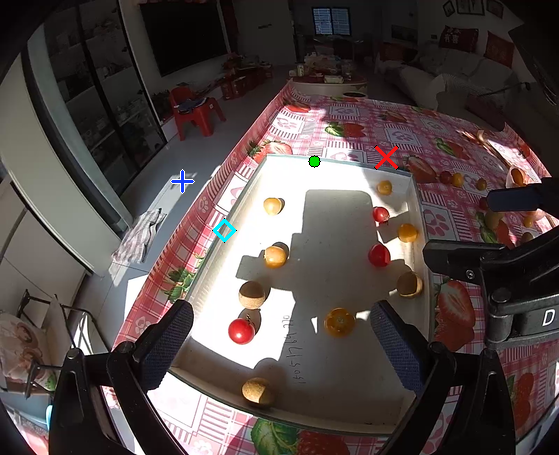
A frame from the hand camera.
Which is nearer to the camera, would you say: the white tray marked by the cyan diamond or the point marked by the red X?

white tray marked by the cyan diamond

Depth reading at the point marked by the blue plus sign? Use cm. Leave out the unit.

136.9

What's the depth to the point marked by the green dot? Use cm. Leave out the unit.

27.5

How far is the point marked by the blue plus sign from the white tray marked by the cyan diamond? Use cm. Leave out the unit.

137.4

